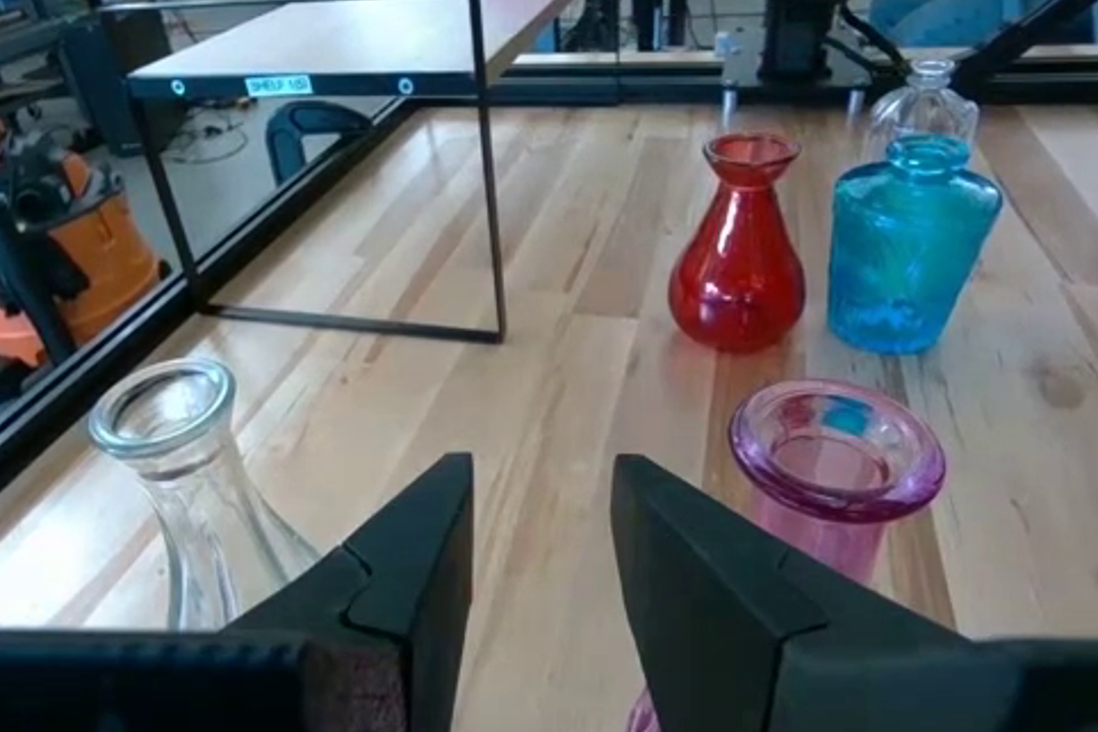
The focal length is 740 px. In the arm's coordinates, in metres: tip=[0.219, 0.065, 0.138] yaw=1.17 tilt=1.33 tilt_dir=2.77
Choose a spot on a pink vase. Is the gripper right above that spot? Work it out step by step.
Pink vase: at (834, 450)
Spot straight below the gripper: below the image
Error right in the image ≈ 0.050 m
Error up in the image ≈ 0.019 m
Image right, in the arm's axes = (cos(yaw), sin(yaw)) = (cos(1.17), sin(1.17)) = (0.390, 0.921)
Image up, in the arm's axes = (-sin(yaw), cos(yaw)) = (-0.921, 0.390)
Move = error right × image right + error up × image up = 0.050 × (0.390, 0.921) + 0.019 × (-0.921, 0.390) = (0.002, 0.053) m
Goal = tip + move = (0.219, 0.065) + (0.002, 0.053) = (0.221, 0.118) m
Distance to move = √(0.002² + 0.053²) = 0.053 m
Lined up (within 0.02 m)? 0.053 ≥ 0.02, so no
